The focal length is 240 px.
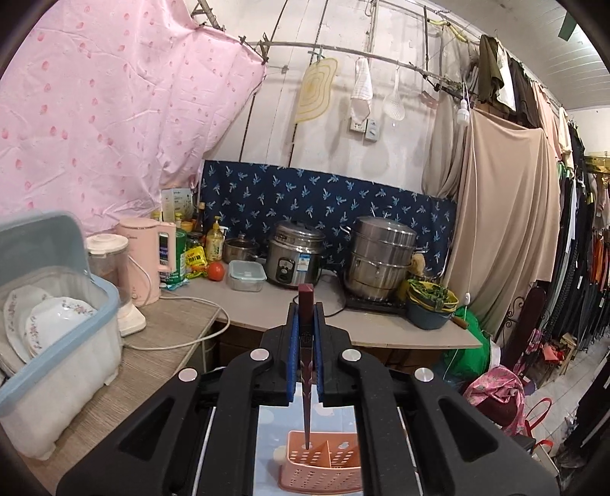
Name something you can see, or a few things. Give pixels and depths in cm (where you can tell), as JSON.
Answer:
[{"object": "pink perforated utensil holder", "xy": [324, 463]}, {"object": "rice cooker", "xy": [293, 255], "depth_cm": 94.9}, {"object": "counter", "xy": [263, 309], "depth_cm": 79.3}, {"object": "dark red chopstick", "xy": [305, 366]}]

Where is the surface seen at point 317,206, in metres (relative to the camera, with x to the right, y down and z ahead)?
(0.061, -0.207, 1.189)

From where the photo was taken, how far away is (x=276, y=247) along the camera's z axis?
0.966 metres

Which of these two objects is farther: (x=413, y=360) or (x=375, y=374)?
(x=413, y=360)

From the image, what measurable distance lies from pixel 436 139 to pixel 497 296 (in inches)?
40.81

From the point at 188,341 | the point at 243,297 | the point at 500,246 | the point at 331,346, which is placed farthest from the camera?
the point at 500,246

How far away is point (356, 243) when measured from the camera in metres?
0.934

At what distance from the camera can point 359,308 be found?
0.926 m

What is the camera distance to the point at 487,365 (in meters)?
0.823

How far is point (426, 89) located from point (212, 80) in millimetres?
1269

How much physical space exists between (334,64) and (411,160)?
0.716 metres

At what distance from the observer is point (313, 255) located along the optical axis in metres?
0.980

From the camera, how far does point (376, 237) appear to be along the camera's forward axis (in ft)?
2.843

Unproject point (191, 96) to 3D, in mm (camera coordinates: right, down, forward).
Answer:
(-494, -653, 772)

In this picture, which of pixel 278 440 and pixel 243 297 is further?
pixel 243 297

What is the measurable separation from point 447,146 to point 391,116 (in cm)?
40.1

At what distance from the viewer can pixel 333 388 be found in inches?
2.48

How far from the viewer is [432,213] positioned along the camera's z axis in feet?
3.764
